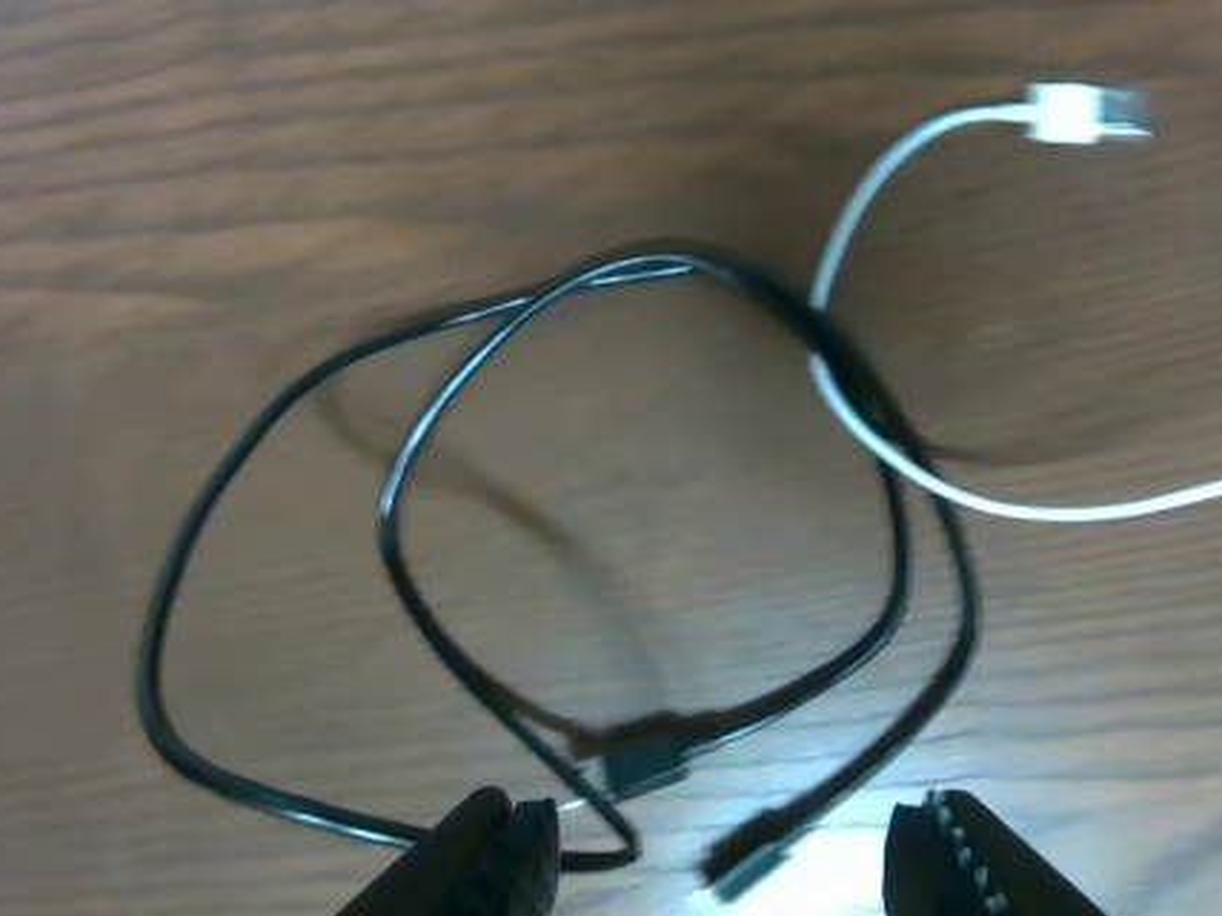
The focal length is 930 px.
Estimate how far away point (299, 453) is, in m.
0.260
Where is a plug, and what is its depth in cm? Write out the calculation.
Pixel: (1088, 115)
Endpoints: (1034, 114), (1149, 114)
Size in pixels = 1149 - 1034 = 115 px
True size ≈ 2.9 cm
Distance = focal length · true size / size in pixels = 930 · 2.9 / 115 = 23.5 cm
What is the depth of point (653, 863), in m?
0.251
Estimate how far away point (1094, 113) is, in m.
0.238
